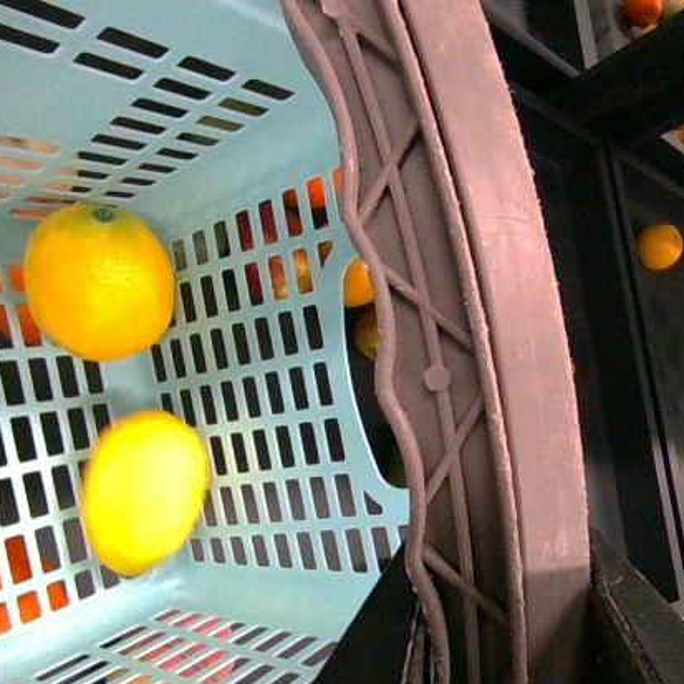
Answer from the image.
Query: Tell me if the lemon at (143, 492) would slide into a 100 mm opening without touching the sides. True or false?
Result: True.
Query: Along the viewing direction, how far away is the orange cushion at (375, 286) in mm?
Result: This photo doesn't show any orange cushion.
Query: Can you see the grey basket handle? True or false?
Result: True.
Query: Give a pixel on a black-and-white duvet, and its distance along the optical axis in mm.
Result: I can't find the black-and-white duvet in this picture.
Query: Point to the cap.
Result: I can't find the cap in this picture.
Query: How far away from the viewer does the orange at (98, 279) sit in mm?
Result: The orange at (98, 279) sits about 282 mm away.
